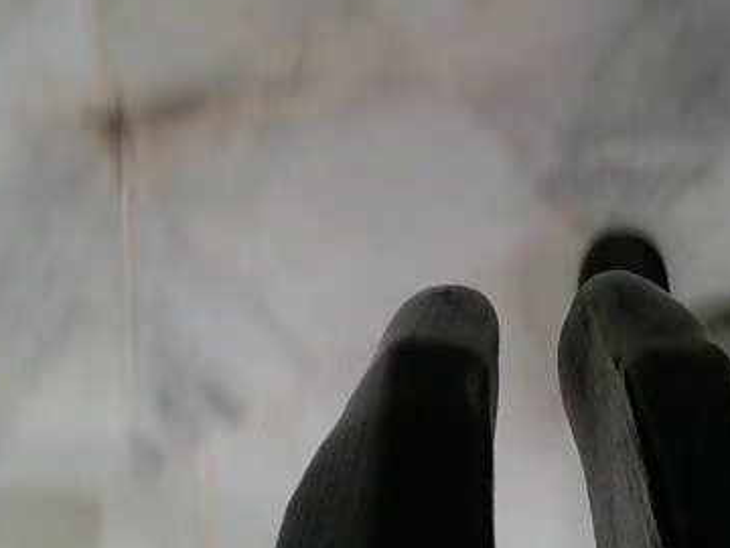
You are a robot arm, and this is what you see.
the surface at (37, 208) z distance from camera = 73 centimeters
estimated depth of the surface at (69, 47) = 72 centimeters
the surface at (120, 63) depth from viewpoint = 70 centimeters
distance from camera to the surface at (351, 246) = 67 centimeters
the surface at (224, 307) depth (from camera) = 70 centimeters
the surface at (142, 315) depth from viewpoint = 71 centimeters
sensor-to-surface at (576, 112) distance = 62 centimeters
